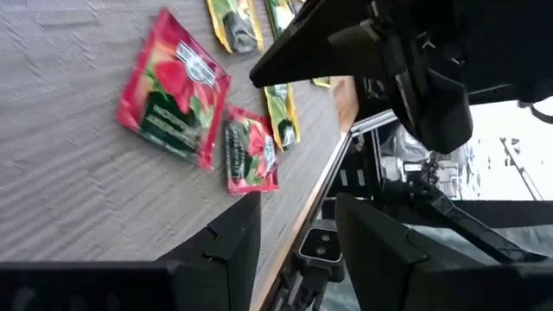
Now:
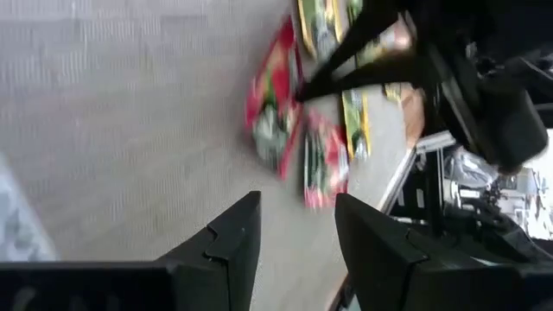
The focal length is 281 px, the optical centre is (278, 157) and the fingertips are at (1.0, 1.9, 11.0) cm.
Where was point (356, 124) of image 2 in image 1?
[282, 114]
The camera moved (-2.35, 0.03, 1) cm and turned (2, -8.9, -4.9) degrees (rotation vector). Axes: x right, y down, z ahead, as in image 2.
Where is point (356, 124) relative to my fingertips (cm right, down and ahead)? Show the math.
In image 1: (282, 114)
Lens distortion: small
With the camera's turn undone = (282, 114) rotated by (-2, 8.9, 4.9) degrees = (329, 126)
Shift in x = 329 - 356 = -27 px
Pixels from centre = 329 - 278 = 51 px
Depth = (focal length * move right - pixels from centre * move ahead) / shift = (281 * (-2.35) - 51 * 1) / (-27) = (-660.35 - 51) / (-27) = -711.35 / (-27) = 26.3 cm
Right of the camera = (x - centre x) * depth / focal length = (356 - 278) * 26.3 / 281 = 7.3 cm
Down from the camera = (y - centre y) * depth / focal length = (124 - 157) * 26.3 / 281 = -3.1 cm
From the fingertips = (right, down, depth) - fingertips = (7.3, -3.1, 26.3) - (1.0, 1.9, 11.0) = (6.3, -5.0, 15.3) cm
Between the fingers? no
